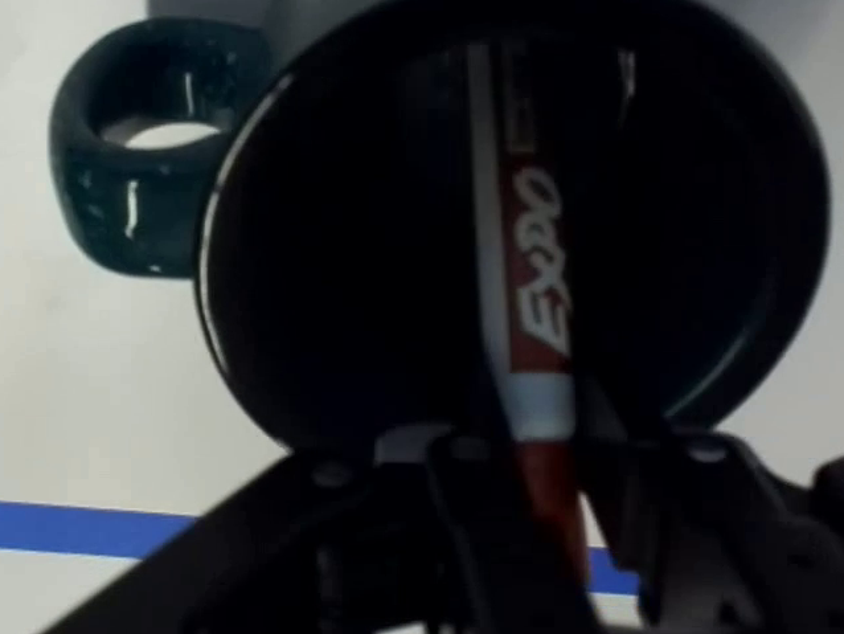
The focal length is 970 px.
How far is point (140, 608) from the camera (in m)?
0.096
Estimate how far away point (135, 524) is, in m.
0.329
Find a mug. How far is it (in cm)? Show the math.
Position in the image: (281, 228)
Edges: (54, 176), (815, 134)
Apparent size = sqrt((815 - 54)**2 + (176 - 134)**2) = 762 px
Actual size ~ 12.2 cm
Depth = focal length * actual size / apparent size = 970 * 12.2 / 762 = 15.5 cm
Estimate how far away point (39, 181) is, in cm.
25.1
